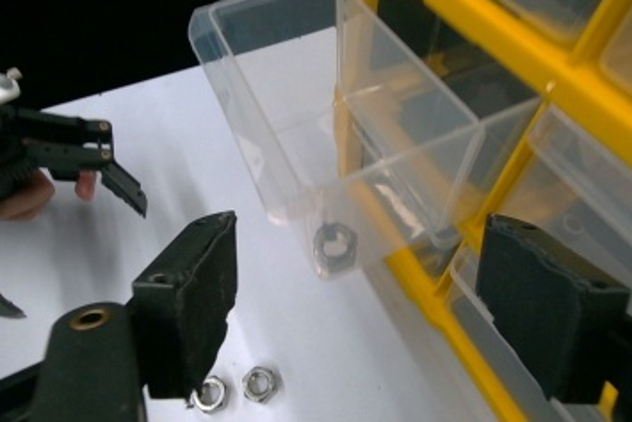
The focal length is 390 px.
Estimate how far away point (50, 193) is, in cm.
29.3
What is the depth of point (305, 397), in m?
0.27
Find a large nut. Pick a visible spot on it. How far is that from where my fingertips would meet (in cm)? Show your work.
Where the fingertips would meet: at (350, 238), depth ≈ 11.2 cm
Large nut: at (259, 381), depth ≈ 27.1 cm
Forward = object depth − fingertip depth = 27.1 − 11.2 = 15.9 cm
Right of the fingertips ≈ -5.1 cm
Down from the fingertips ≈ 11.3 cm
Total distance = √(forward² + right² + down²) = √(15.9² + (-5.1)² + 11.3²) = 20.2 cm
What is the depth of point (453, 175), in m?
0.15
